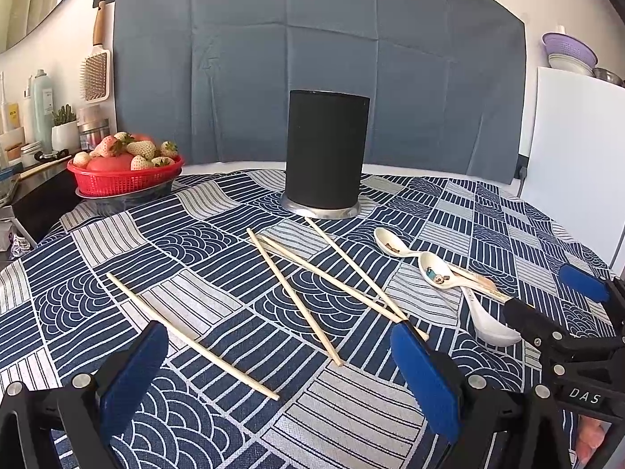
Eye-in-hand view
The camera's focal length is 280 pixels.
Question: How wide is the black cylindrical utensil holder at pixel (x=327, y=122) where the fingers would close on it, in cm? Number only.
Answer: 9.9

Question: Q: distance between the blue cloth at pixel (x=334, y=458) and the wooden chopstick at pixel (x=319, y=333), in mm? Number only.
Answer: 89

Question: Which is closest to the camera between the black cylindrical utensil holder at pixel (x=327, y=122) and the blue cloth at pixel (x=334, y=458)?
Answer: blue cloth

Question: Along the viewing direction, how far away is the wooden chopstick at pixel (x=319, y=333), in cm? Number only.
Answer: 18.2

